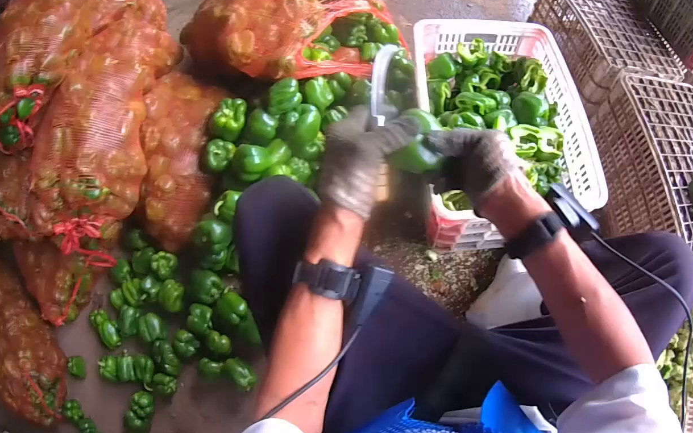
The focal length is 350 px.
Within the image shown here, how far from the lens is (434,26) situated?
28.38 inches

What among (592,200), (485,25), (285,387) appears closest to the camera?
(285,387)

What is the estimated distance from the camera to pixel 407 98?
2.834 feet

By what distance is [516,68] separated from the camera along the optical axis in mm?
741

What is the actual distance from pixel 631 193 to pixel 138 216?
1276mm

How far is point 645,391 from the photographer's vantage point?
0.191 metres

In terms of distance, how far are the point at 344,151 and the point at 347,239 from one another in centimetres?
8.5

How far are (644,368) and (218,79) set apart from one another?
114.2 cm

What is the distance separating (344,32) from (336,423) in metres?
0.900

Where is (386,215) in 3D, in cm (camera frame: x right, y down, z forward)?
(9.9, -0.3, 86.0)

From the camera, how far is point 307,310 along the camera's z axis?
33.6 cm

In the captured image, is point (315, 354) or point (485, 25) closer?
point (315, 354)

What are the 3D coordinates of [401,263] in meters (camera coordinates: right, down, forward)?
(0.132, 0.113, 0.829)

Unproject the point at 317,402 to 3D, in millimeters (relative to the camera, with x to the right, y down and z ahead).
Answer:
(-38, 199, 341)

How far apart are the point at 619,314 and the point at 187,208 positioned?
34.90 inches

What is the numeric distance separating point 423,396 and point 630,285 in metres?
0.270

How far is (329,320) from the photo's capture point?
346 millimetres

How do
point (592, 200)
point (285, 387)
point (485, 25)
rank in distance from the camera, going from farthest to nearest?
point (485, 25), point (592, 200), point (285, 387)

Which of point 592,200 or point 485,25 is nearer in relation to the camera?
point 592,200

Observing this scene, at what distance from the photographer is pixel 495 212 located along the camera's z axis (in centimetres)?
33.3

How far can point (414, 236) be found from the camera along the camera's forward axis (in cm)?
85.9

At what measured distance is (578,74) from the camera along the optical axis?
0.793 meters
